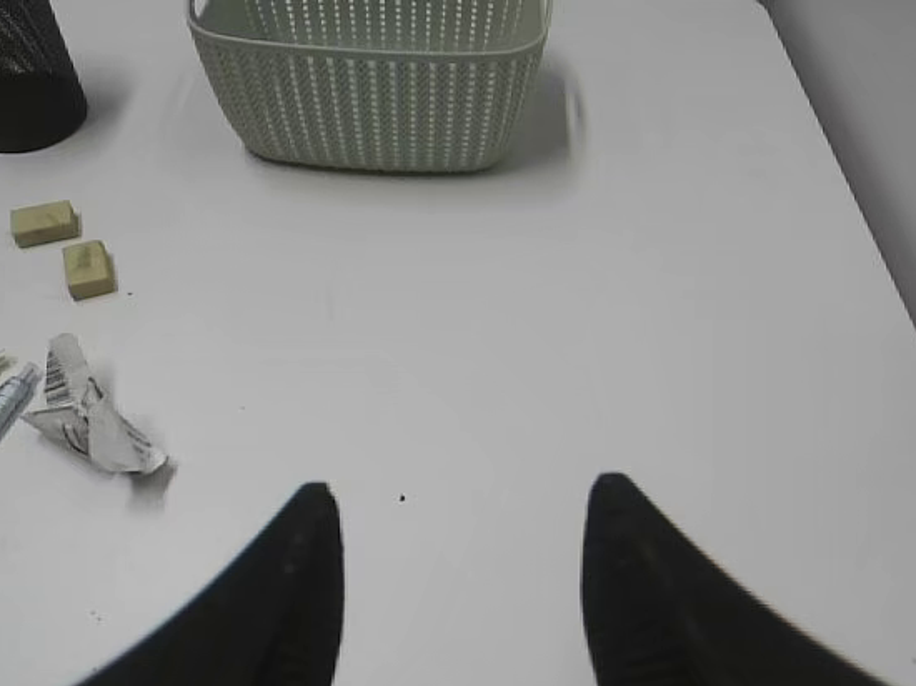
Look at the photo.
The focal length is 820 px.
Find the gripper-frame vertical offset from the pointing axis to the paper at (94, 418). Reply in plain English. In the gripper frame, the vertical correction needed to align with the paper at (94, 418) is 104 mm down.
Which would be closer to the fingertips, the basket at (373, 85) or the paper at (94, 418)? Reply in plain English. Between the basket and the paper, my fingertips are closest to the paper.
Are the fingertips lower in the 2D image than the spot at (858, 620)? No.
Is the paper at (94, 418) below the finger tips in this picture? No.
